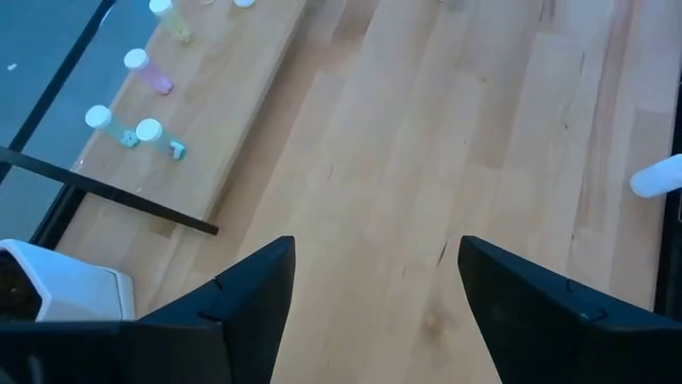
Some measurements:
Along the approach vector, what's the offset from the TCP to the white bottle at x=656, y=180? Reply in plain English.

Measured along the approach axis, the fingertips are short of the white bottle at x=656, y=180 by 0.268 meters.

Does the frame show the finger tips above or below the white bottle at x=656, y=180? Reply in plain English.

The finger tips appear below the white bottle at x=656, y=180 in the frame.

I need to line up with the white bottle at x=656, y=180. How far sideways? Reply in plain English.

To line the gripper up with the white bottle at x=656, y=180, it needs to move 0.338 meters to the right.

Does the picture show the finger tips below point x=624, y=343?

No.

